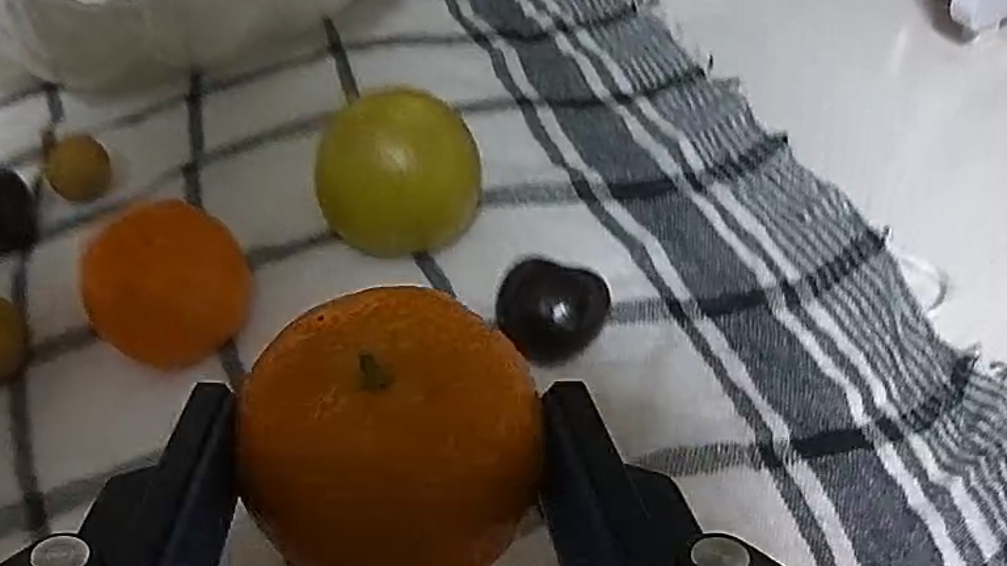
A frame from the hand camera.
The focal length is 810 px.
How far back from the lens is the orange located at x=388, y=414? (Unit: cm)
10.0
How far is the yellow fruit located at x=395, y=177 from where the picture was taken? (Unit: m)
0.217
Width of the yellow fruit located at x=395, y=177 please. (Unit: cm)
4.6
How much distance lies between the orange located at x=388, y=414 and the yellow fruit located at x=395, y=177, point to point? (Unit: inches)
4.8
